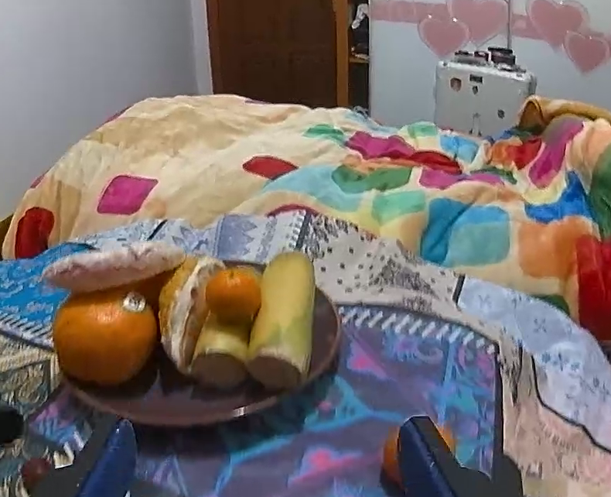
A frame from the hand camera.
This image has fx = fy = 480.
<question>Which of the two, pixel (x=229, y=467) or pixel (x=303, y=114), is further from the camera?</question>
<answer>pixel (x=303, y=114)</answer>
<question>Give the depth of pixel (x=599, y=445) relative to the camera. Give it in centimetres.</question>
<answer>about 41.1 cm</answer>
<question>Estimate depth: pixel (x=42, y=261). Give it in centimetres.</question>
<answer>about 45.5 cm</answer>
